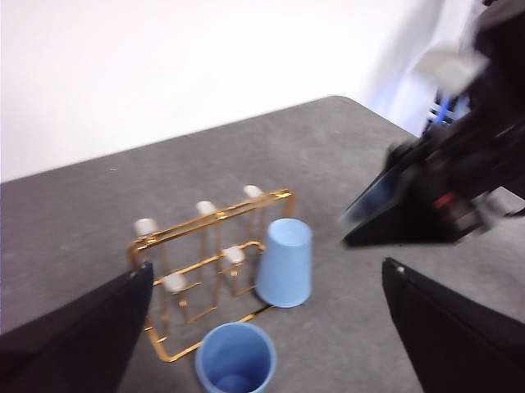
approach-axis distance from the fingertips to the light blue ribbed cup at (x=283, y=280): 0.32 meters
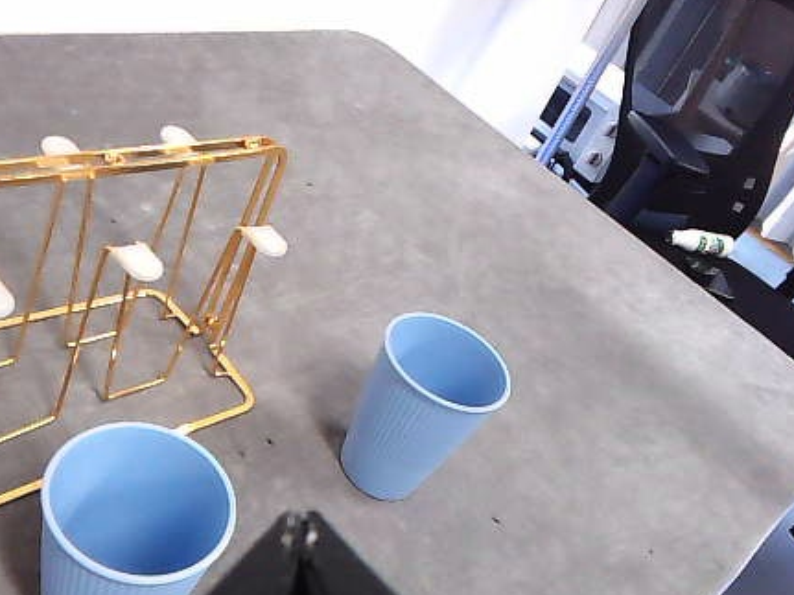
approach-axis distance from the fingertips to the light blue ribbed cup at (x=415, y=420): 0.33 meters
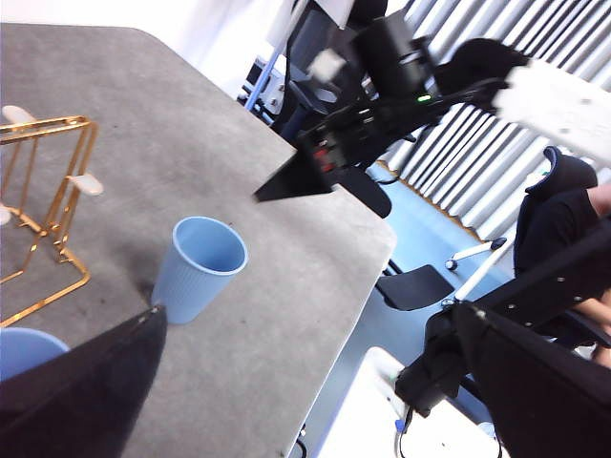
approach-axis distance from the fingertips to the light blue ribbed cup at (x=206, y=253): 0.34 meters
